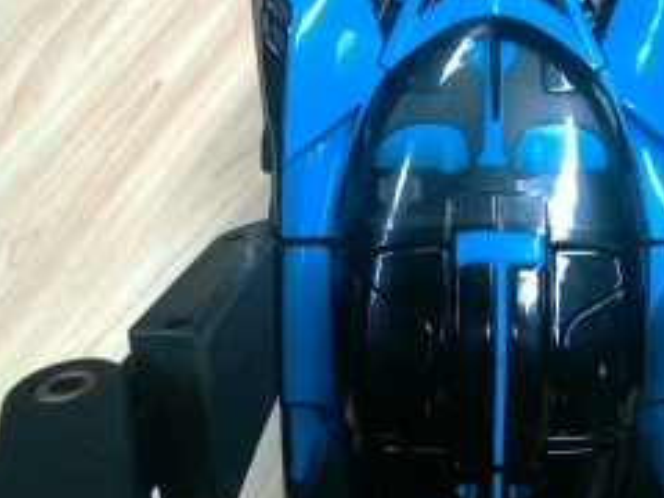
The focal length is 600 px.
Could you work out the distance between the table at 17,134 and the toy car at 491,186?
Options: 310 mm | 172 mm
310 mm
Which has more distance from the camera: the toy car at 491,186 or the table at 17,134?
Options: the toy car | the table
the table
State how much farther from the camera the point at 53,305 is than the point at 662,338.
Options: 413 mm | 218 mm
218 mm
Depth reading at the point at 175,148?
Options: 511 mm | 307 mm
307 mm
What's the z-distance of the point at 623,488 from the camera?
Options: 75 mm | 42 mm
75 mm
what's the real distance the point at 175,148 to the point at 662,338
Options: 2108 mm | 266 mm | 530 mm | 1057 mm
266 mm
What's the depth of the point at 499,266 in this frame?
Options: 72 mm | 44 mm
72 mm
